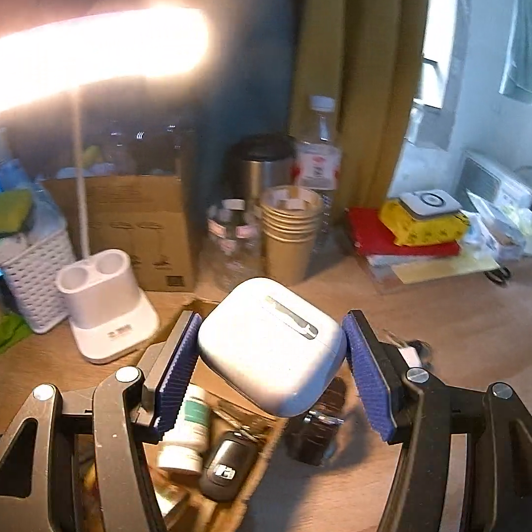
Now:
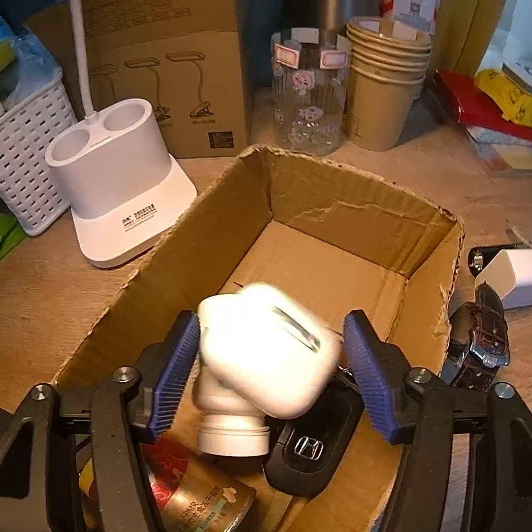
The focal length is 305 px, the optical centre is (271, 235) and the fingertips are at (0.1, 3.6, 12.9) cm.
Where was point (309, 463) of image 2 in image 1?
[226, 481]
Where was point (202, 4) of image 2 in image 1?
[160, 195]
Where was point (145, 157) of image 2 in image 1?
[124, 293]
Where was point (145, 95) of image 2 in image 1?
[124, 248]
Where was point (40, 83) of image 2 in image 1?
[52, 228]
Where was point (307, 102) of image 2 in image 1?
[231, 258]
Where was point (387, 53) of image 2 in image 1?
[286, 222]
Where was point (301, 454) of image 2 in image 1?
[220, 475]
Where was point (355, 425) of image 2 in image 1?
[254, 461]
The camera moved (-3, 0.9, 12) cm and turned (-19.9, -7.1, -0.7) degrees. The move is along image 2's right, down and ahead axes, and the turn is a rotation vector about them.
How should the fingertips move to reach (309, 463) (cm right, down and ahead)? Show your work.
Match in image 1: (226, 481)
Lens distortion: too large to triangulate
Depth by eye ≈ 11.5 cm
Right of the camera ≈ 1.8 cm
Down from the camera ≈ 10.9 cm
Offset = (right, down, depth) - fingertips = (1.8, 10.9, 11.5) - (0.1, 3.6, 12.9) = (1.7, 7.3, -1.4) cm
Would closing now pinch that exact spot? no
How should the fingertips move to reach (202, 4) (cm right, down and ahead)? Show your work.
Match in image 1: (160, 195)
Lens distortion: too large to triangulate
Depth by eye ≈ 14.8 cm
Right of the camera ≈ -4.4 cm
Down from the camera ≈ -14.6 cm
Offset = (right, down, depth) - fingertips = (-4.4, -14.6, 14.8) - (0.1, 3.6, 12.9) = (-4.5, -18.2, 1.9) cm
Would closing now pinch that exact spot? no
